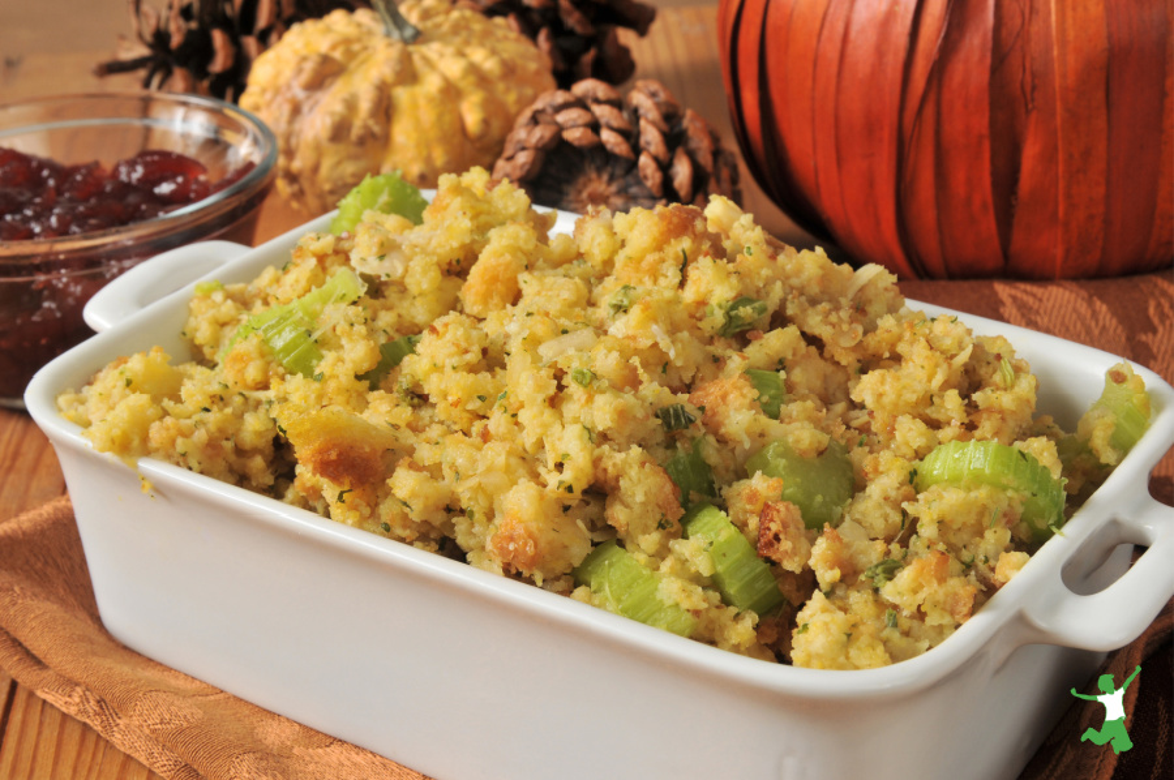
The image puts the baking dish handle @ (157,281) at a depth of 41.9 cm.
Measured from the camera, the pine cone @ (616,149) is 51.7 cm away.
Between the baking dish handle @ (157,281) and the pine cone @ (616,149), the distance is 15.0 cm.
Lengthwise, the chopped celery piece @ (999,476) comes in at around 2.5 cm.
